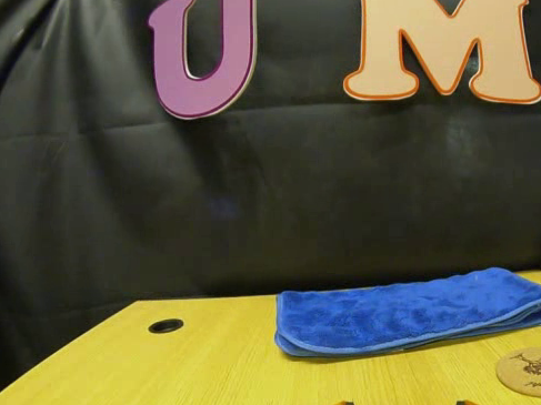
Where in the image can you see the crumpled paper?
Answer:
Not in this picture
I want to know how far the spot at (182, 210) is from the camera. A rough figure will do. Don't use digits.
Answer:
Sixty-three centimetres
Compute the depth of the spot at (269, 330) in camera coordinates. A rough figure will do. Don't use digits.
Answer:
Forty-four centimetres
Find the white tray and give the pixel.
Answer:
No white tray in this image
